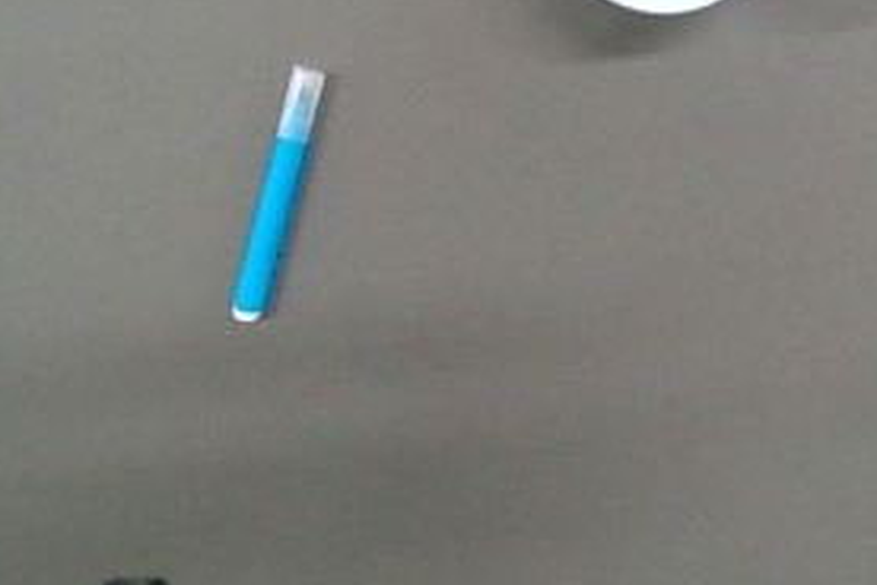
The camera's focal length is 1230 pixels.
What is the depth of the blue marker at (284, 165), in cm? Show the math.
Physical size ~ 13.1 cm
Edges: (245, 320), (309, 71)
Size in the image = sqrt((309 - 245)**2 + (320 - 71)**2) = 257 px
Distance = focal length * physical size / size in the image = 1230 * 13.1 / 257 = 62.7 cm
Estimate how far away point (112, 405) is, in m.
0.646
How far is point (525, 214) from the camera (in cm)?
60.4
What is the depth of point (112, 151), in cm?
61.3
